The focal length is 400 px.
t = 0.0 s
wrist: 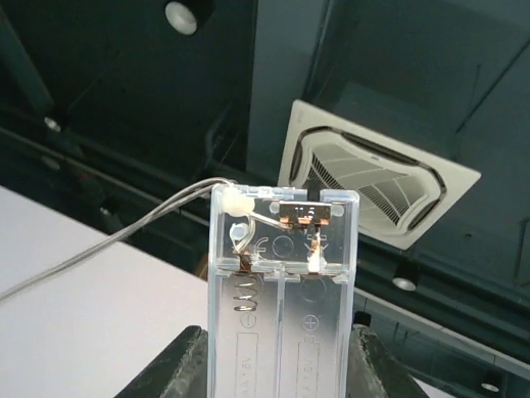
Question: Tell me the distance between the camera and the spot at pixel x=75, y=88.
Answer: Approximately 3.32 metres.

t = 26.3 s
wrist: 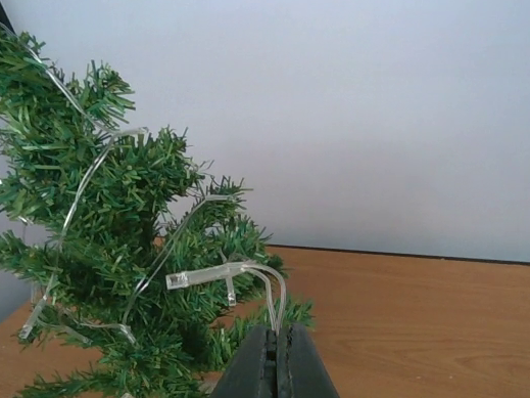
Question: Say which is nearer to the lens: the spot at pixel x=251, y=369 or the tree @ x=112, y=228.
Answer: The spot at pixel x=251, y=369.

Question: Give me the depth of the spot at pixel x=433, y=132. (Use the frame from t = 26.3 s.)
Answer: Approximately 0.56 metres.

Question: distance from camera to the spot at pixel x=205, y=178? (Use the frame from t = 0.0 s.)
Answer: Approximately 3.23 metres.

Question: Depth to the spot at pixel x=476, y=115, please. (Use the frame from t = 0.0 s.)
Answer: Approximately 2.43 metres.

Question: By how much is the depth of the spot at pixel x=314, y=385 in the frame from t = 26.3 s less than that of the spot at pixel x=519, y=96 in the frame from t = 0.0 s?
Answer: 2.16 metres.

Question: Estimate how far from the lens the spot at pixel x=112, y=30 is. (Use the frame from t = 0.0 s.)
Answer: Approximately 2.80 metres.

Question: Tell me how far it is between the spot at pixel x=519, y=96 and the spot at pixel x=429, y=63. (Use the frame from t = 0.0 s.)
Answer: Approximately 0.54 metres.

